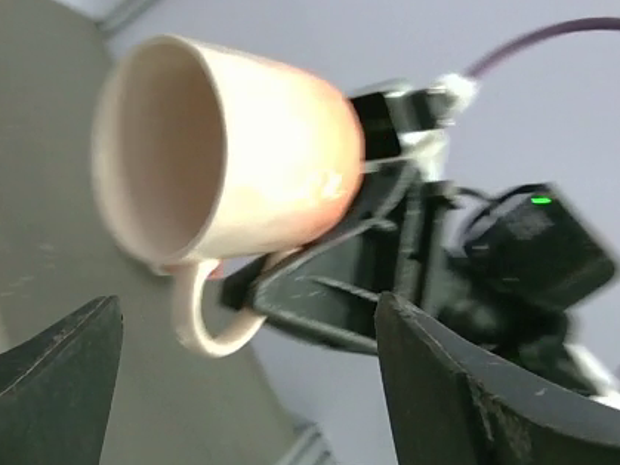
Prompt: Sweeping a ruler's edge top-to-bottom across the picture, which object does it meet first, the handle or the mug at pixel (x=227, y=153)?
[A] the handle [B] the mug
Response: [B] the mug

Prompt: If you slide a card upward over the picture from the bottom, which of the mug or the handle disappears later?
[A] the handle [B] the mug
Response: [B] the mug

